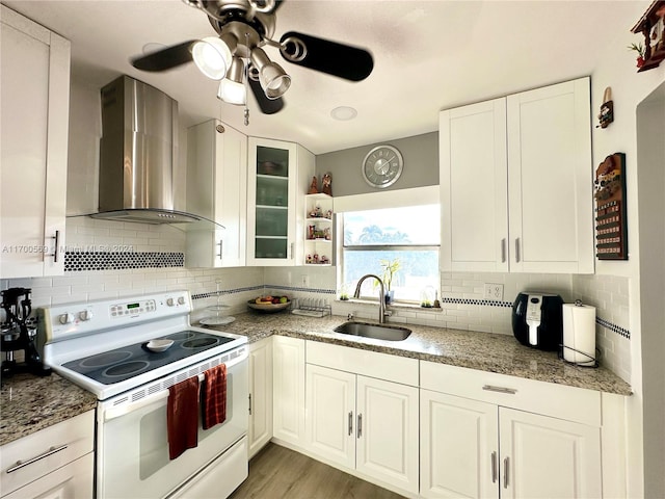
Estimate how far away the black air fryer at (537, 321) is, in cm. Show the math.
Edge pixels: (537, 292), (537, 349)
Actual size ≈ 33.2 cm
Size in pixels = 349 − 292 = 57 px
Focal length ≈ 280 px
Distance = focal length × actual size ÷ size in pixels = 280 × 33.2 ÷ 57 = 163.1 cm
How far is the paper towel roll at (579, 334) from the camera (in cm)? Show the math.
Edge pixels: (579, 302), (579, 365)
Actual size ≈ 31.9 cm
Size in pixels = 365 − 302 = 63 px
Distance = focal length × actual size ÷ size in pixels = 280 × 31.9 ÷ 63 = 141.8 cm
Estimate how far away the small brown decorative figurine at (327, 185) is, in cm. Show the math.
Edge pixels: (327, 172), (327, 195)
Actual size ≈ 21.4 cm
Size in pixels = 195 − 172 = 23 px
Distance = focal length × actual size ÷ size in pixels = 280 × 21.4 ÷ 23 = 260.5 cm
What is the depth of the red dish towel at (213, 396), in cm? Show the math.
Edge pixels: (214, 366), (213, 426)
Actual size ≈ 33.3 cm
Size in pixels = √((214 − 213)² + (426 − 366)²) = 60 px
Distance = focal length × actual size ÷ size in pixels = 280 × 33.3 ÷ 60 = 155.4 cm
